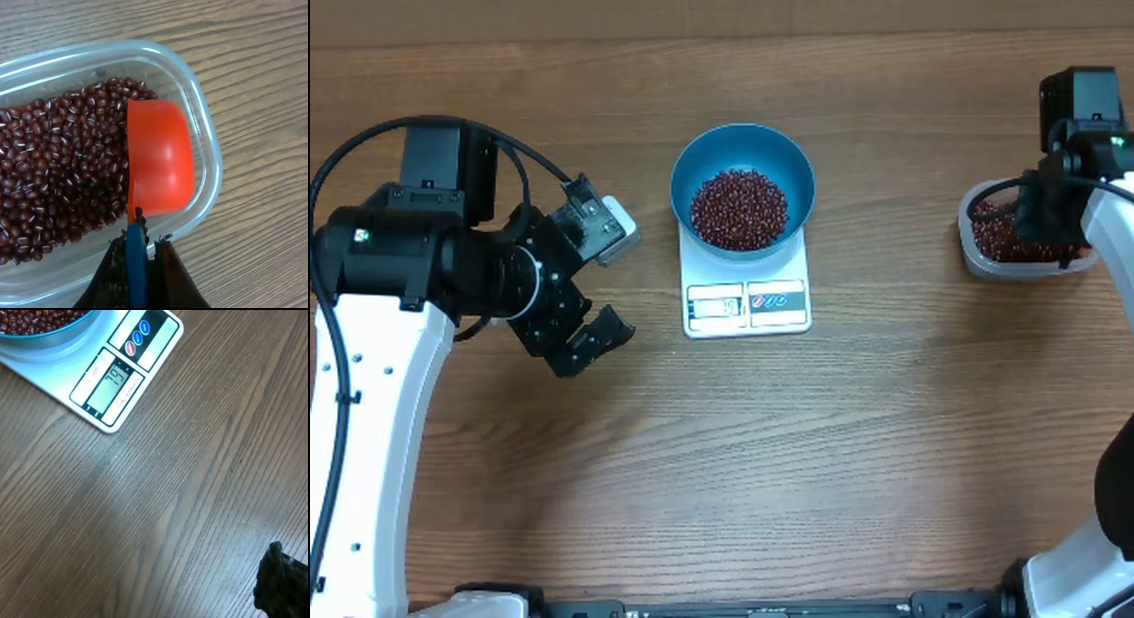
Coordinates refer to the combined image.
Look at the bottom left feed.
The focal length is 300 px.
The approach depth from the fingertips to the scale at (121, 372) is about 25.4 centimetres.
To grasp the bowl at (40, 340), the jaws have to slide left.
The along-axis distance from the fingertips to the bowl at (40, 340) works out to 18.8 centimetres.
